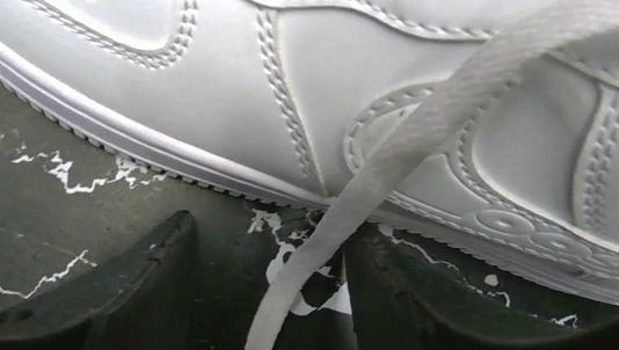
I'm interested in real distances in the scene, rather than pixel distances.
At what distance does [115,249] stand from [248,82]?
77 millimetres

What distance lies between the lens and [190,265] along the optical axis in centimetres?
12.9

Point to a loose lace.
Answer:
(446, 115)

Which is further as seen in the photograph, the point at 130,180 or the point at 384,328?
the point at 130,180

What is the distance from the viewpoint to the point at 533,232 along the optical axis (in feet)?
0.335

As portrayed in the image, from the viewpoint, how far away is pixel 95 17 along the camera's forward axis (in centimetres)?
9.8

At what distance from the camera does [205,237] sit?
0.494 feet

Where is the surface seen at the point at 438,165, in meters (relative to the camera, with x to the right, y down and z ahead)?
(0.024, -0.002, 0.097)

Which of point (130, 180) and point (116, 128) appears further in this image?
point (130, 180)

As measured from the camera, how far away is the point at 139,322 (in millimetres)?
83

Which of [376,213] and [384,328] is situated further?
[376,213]

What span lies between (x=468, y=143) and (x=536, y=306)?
4.20 inches

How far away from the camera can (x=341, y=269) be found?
0.521 feet

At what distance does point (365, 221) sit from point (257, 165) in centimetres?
5.7

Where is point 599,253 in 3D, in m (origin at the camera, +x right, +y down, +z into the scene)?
(0.055, 0.015, 0.098)

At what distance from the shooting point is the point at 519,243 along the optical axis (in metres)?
0.107

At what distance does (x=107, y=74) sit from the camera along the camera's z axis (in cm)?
10.7

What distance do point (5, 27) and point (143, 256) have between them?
0.059m
